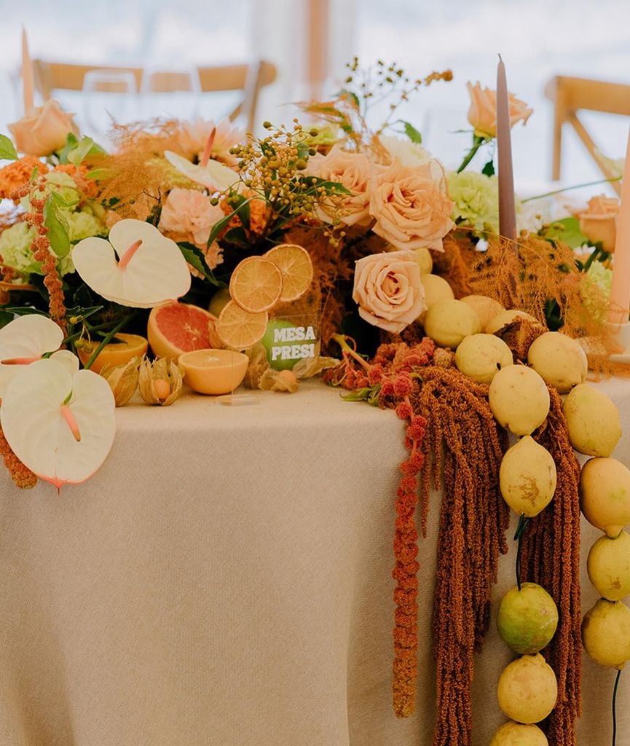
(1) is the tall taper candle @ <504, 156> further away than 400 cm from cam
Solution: no
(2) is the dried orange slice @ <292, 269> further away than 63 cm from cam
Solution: yes
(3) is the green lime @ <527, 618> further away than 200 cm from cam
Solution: no
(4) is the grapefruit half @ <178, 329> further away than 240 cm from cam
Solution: no
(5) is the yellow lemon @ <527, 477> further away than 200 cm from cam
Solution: no
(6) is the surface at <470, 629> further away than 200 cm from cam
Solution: no
